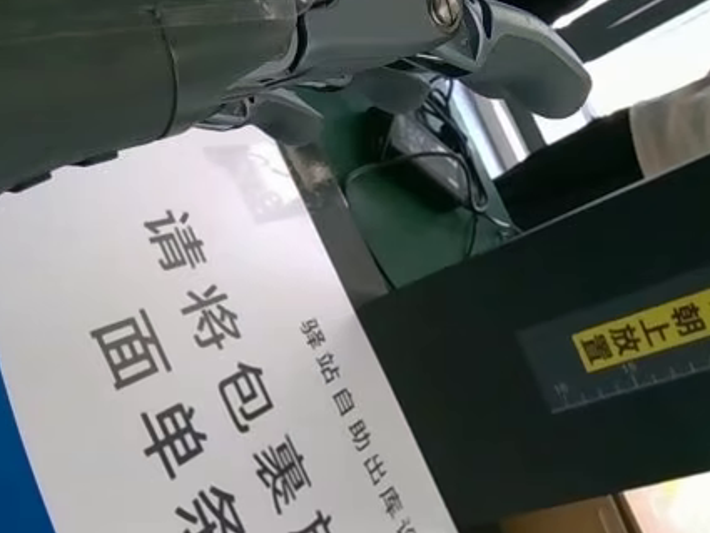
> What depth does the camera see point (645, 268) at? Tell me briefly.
0.33 meters.
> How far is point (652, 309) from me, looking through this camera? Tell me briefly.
Looks like 0.34 meters.
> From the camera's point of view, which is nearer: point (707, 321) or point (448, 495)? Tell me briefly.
Going with point (707, 321).
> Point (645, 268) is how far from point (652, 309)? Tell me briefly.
Roughly 0.02 meters.
